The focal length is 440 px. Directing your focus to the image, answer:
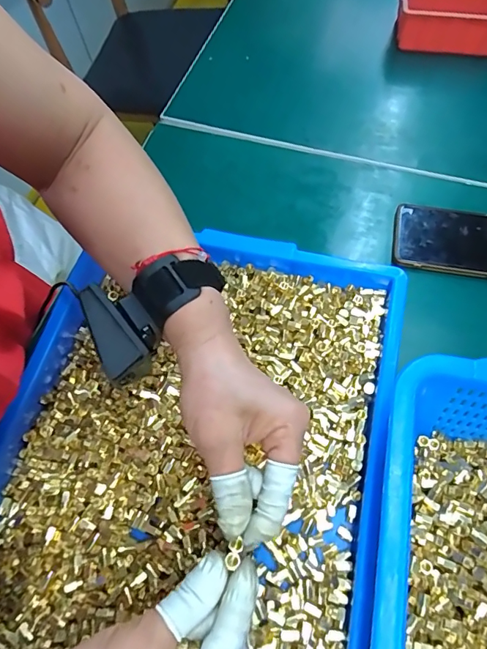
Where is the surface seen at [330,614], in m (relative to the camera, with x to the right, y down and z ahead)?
(0.060, 0.192, 0.294)

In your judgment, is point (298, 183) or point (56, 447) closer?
point (56, 447)

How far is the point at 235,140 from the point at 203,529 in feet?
1.353

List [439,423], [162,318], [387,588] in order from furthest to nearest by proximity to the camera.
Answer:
1. [439,423]
2. [162,318]
3. [387,588]

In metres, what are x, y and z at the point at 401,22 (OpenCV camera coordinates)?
(0.219, -0.414, 0.561)

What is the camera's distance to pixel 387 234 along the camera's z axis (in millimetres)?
440

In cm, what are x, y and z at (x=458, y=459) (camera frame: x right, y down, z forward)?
(16.7, 10.4, 32.6)

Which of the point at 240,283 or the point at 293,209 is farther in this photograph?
the point at 293,209

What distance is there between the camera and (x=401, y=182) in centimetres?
47.1

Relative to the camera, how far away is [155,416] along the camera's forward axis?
1.187ft

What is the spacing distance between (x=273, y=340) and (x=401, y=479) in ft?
0.551

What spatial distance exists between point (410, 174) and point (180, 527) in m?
0.424

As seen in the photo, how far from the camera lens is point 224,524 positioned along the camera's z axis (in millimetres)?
249

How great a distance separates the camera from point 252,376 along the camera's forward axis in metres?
0.266

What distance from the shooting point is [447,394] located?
0.296m

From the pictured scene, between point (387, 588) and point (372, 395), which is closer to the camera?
point (387, 588)

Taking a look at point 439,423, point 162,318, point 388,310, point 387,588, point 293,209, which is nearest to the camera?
point 387,588

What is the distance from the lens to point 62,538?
333 millimetres

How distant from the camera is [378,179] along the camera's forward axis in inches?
18.72

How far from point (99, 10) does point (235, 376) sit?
58.40 inches

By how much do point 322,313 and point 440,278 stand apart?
0.134 metres

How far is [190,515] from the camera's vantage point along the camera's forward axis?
332 millimetres

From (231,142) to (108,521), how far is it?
41.1 cm
